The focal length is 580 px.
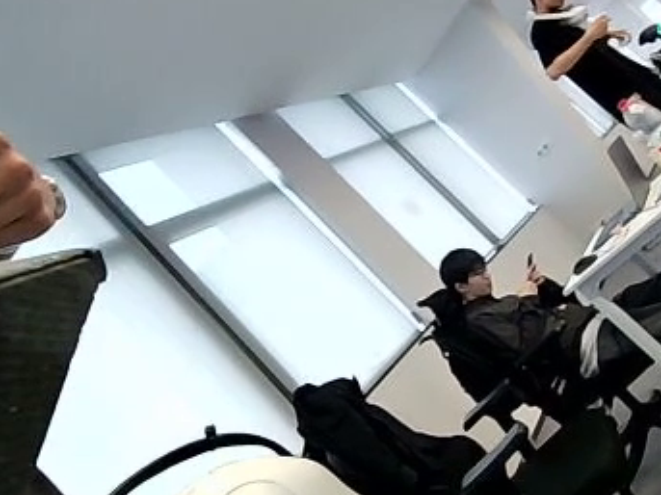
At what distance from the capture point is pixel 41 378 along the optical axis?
0.08 metres

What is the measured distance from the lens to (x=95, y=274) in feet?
0.32

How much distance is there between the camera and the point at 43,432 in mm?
84

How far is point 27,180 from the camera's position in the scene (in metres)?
0.40
